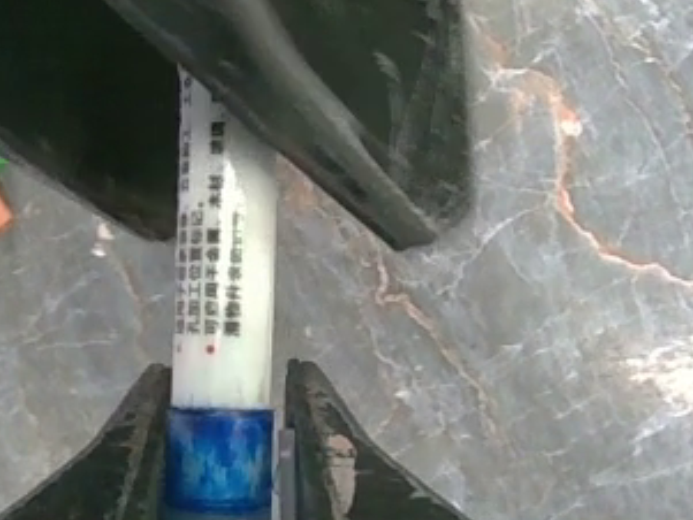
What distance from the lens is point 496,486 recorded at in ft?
1.135

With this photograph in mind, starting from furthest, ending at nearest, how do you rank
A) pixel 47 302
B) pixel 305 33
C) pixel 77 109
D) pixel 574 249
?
pixel 47 302
pixel 574 249
pixel 77 109
pixel 305 33

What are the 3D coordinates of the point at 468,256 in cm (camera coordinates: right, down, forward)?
(4.0, -0.1, 34.1)

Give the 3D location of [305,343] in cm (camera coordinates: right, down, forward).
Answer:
(-1.5, 2.9, 35.1)

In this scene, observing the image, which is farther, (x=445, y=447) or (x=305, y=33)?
(x=445, y=447)

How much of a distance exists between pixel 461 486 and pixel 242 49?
0.280 meters

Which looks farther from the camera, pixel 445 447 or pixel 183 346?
pixel 445 447

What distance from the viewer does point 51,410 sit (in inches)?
14.40

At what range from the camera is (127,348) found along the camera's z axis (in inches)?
14.16

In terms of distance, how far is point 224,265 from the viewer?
0.353 feet

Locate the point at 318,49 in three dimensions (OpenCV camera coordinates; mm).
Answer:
(-3, -21, 97)

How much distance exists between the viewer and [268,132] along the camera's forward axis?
3.98 inches

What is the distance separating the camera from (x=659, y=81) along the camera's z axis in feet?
1.077

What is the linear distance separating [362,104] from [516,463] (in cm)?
26.0

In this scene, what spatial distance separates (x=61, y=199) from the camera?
358 mm

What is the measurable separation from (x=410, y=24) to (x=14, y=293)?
0.941ft

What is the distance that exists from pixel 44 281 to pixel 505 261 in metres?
0.166

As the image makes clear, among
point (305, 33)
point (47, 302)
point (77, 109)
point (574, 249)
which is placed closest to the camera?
point (305, 33)

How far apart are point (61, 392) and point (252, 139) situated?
0.279 metres

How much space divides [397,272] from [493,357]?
4.3 cm

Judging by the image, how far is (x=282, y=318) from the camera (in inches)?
13.81

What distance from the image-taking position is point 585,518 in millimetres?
343
